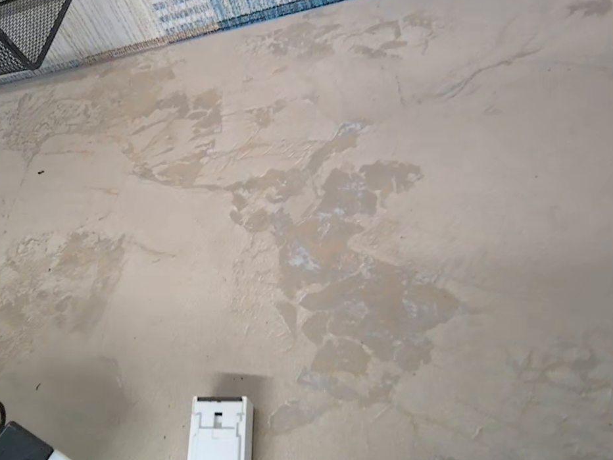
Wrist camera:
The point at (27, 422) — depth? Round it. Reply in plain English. In this image, the depth of the point at (27, 422) is roughly 27 centimeters.
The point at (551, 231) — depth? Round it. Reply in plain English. In this image, the depth of the point at (551, 231) is roughly 25 centimeters.
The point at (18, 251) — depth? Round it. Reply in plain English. In this image, the depth of the point at (18, 251) is roughly 36 centimeters.
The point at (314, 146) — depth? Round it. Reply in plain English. In this image, the depth of the point at (314, 146) is roughly 33 centimeters.
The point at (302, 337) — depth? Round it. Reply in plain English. In this image, the depth of the point at (302, 337) is roughly 26 centimeters.
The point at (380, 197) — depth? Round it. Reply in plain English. In this image, the depth of the point at (380, 197) is roughly 29 centimeters.
